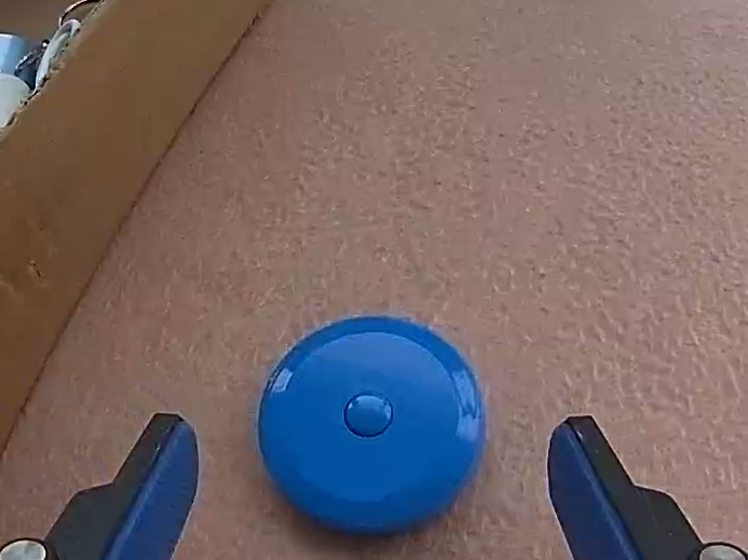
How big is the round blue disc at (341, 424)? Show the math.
Actual size ≈ 4.9 cm
Endpoints: (258, 424), (484, 424)
Apparent size = 484 - 258 = 226 px
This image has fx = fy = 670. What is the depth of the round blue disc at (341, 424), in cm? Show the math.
Distance from the camera = focal length · actual size / apparent size = 670 · 4.9 / 226 = 14.5 cm
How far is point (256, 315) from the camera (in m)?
0.173
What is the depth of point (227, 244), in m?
0.186
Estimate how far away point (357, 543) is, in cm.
13.8
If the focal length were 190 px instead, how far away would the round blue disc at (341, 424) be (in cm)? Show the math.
Distance from the camera = focal length · actual size / apparent size = 190 · 4.9 / 226 = 4.1 cm
